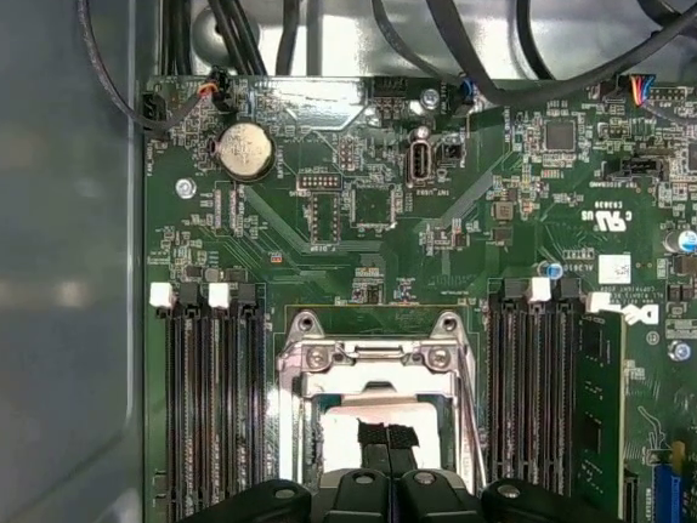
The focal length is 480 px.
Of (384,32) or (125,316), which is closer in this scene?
(125,316)

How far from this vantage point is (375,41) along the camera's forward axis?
203 mm

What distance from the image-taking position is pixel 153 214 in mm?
189

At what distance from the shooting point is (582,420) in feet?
0.589

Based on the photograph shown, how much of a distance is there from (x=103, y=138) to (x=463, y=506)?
0.155 m

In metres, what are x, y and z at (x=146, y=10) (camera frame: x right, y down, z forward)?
(-0.081, -0.101, 0.193)

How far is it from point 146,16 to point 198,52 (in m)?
0.023

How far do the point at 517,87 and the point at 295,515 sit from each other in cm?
17.0

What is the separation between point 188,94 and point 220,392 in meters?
0.117

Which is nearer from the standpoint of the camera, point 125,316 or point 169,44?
point 125,316

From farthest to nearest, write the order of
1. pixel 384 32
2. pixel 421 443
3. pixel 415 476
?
pixel 384 32
pixel 421 443
pixel 415 476

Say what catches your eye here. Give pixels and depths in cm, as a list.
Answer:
- socket [373, 356]: 18.4 cm

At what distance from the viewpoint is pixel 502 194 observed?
190 millimetres

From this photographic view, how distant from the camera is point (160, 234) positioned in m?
0.189

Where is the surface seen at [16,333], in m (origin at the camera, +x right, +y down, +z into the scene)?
(-0.083, 0.018, 0.121)

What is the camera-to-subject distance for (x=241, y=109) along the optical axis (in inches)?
7.45

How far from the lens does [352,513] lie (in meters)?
0.095

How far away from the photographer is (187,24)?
205 millimetres
